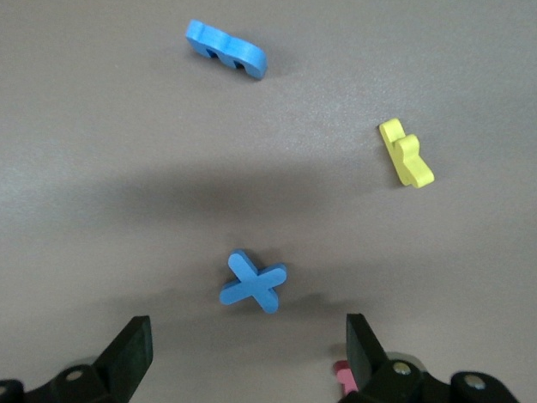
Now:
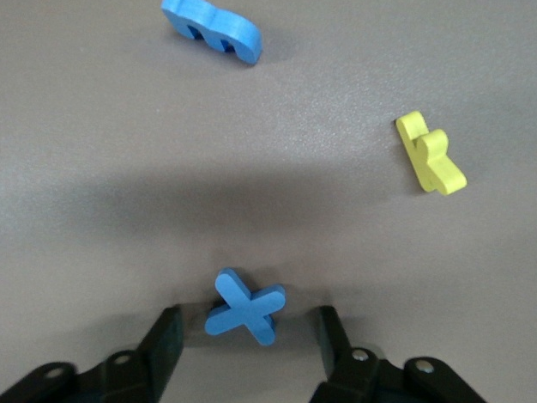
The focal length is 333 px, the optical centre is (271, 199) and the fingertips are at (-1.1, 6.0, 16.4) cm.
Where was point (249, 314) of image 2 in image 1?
[256, 287]
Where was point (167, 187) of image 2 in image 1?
[188, 182]
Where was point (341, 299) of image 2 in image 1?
[334, 275]
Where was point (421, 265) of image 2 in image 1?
[400, 247]
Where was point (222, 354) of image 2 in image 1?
[234, 321]
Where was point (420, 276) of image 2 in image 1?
[400, 256]
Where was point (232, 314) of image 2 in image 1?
[242, 287]
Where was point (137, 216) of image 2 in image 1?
[162, 205]
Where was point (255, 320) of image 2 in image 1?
[261, 292]
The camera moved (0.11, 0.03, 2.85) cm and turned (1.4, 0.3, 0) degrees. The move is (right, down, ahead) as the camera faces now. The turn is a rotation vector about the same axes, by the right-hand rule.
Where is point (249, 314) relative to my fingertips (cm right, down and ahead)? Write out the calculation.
Match in image 1: (256, 287)
Lens distortion: small
Without the rotation = (256, 287) rotated by (-1.4, -0.3, 0) degrees = (254, 296)
Parallax in y = 296 − 314 = -18 px
Pixels from centre = 296 − 199 = 97 px
Depth = (focal length × move down − pixels from centre × move ahead) ÷ parallax = (333 × 0.03 − 97 × 2.85) ÷ (-18) = (9.99 − 276.45) ÷ (-18) = -266.46 ÷ (-18) = 14.8 cm
Right of the camera = (x − centre x) × depth ÷ focal length = (249 − 271) × 14.8 ÷ 333 = -1.0 cm
Down from the camera = (y − centre y) × depth ÷ focal length = (314 − 199) × 14.8 ÷ 333 = 5.1 cm
Offset = (right, down, depth) − fingertips = (-1.0, 5.1, 14.8) − (-1.1, 6.0, 16.4) = (0.1, -0.9, -1.6) cm
Between the fingers? maybe
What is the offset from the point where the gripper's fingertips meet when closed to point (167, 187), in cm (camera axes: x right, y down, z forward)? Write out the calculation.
Match in image 1: (188, 182)
Lens distortion: small
Without the rotation = (188, 182) rotated by (-1.4, -0.3, 0) degrees = (186, 190)
Parallax in x = 186 − 167 = 19 px
Pixels from centre = 186 − 271 = -85 px
Depth = (focal length × move right − pixels from centre × move ahead) ÷ parallax = (333 × 0.11 − (-85) × 2.85) ÷ 19 = (36.63 − (-242.25)) ÷ 19 = 278.88 ÷ 19 = 14.7 cm
Right of the camera = (x − centre x) × depth ÷ focal length = (167 − 271) × 14.7 ÷ 333 = -4.6 cm
Down from the camera = (y − centre y) × depth ÷ focal length = (187 − 199) × 14.7 ÷ 333 = -0.5 cm
Offset = (right, down, depth) − fingertips = (-4.6, -0.5, 14.7) − (-1.1, 6.0, 16.4) = (-3.5, -6.5, -1.7) cm
Between the fingers? no
